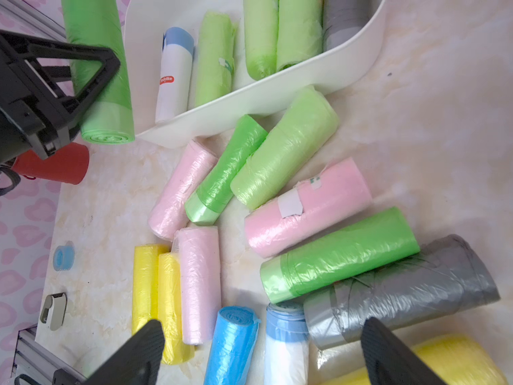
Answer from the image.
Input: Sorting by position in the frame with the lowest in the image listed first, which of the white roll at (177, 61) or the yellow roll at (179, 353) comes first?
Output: The yellow roll.
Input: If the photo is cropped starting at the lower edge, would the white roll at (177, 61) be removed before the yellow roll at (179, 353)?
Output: No.
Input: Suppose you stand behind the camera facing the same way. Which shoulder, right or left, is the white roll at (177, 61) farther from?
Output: Right.
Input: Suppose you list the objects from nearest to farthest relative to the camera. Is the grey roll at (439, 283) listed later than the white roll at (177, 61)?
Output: No.
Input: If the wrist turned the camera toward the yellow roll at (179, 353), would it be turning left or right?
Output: Left.
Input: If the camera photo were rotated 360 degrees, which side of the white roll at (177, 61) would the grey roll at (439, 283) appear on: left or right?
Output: Right.
